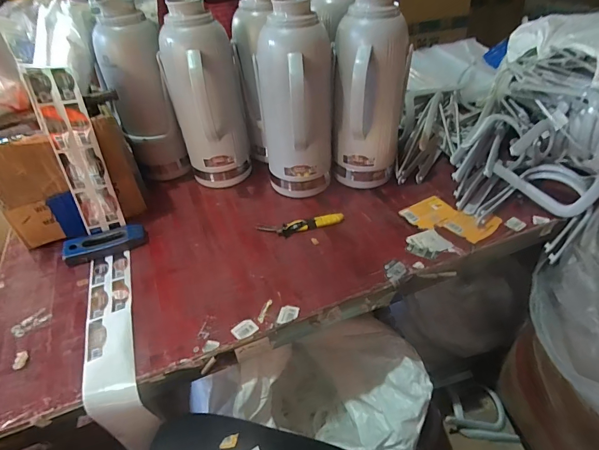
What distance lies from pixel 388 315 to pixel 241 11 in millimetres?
886

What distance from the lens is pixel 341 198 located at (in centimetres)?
76.3

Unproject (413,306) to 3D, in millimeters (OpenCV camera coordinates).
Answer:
(332, 235, 1053)

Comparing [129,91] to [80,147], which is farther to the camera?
[129,91]

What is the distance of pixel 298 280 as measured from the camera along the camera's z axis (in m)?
0.60

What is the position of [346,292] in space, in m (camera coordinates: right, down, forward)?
(0.076, 0.108, 0.583)

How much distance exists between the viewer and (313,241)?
26.37 inches

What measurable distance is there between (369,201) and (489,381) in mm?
711

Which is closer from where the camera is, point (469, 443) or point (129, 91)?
point (129, 91)

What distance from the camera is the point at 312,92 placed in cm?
62.5

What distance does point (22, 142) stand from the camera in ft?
1.87

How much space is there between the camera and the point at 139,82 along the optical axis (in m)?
0.71

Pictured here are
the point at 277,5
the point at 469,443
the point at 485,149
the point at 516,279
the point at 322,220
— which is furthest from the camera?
the point at 516,279

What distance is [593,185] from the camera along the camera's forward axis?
0.67m

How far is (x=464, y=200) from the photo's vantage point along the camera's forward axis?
713 millimetres

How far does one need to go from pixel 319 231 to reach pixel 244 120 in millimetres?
310

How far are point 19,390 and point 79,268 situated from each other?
0.22 metres

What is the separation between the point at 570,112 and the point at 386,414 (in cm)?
70.5

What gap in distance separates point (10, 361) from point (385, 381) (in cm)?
63.5

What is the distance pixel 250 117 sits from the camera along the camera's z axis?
80.7 centimetres

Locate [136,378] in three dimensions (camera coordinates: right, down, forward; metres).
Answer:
(-0.222, 0.208, 0.492)

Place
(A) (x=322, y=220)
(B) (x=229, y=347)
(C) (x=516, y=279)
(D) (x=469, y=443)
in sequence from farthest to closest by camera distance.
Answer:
(C) (x=516, y=279)
(D) (x=469, y=443)
(A) (x=322, y=220)
(B) (x=229, y=347)

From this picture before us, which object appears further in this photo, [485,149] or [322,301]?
[485,149]
